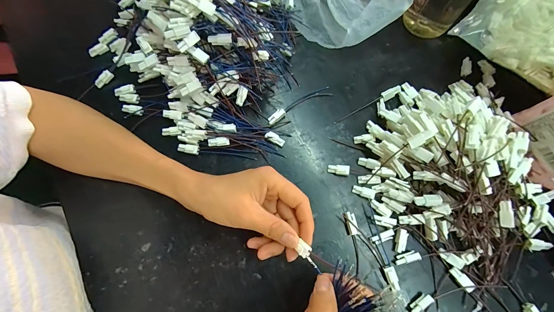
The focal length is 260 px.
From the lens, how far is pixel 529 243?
282 millimetres

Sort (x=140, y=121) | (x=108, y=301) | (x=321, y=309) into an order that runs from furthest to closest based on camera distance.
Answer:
(x=140, y=121)
(x=108, y=301)
(x=321, y=309)

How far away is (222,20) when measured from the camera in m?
0.269

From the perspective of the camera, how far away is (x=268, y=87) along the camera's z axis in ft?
1.138

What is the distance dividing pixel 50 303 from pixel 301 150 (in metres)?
0.273

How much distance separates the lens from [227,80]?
0.298m

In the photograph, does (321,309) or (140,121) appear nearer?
(321,309)

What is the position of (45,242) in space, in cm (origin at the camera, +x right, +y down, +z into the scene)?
(-21.3, 8.0, 24.1)

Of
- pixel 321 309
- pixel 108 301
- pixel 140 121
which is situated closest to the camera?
pixel 321 309

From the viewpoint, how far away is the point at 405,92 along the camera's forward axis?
337 millimetres

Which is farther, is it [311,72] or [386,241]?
[311,72]

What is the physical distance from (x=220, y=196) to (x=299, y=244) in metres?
0.084

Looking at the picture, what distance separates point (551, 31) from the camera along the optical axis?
0.932 ft

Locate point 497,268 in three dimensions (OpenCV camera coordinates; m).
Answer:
(0.232, 0.118, 0.274)

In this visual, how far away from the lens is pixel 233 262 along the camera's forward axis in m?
0.281

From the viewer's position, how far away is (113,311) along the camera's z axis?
0.267 meters

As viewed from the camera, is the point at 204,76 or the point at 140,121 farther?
the point at 140,121

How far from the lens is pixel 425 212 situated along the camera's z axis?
10.74 inches

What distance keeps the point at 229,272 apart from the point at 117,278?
0.118 m

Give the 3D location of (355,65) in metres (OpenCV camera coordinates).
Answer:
(0.108, -0.125, 0.358)

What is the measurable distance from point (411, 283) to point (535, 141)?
0.205 metres

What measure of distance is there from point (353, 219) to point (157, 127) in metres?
0.257

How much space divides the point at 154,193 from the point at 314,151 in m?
0.193
